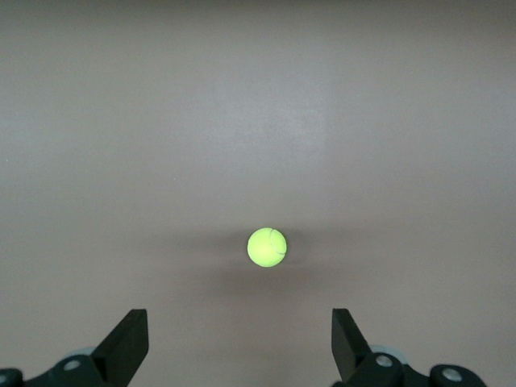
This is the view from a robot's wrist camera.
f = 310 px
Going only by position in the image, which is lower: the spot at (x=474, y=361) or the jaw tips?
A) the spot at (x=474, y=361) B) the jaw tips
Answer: A
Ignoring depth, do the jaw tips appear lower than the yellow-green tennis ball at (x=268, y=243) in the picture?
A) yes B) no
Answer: A
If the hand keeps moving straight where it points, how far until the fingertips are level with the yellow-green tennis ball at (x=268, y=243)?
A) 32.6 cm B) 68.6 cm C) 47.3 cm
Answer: A
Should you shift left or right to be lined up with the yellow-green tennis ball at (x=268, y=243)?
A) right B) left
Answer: A
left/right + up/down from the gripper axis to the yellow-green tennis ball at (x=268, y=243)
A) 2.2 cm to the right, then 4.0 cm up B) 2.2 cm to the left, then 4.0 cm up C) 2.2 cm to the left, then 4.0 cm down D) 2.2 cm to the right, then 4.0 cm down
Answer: D
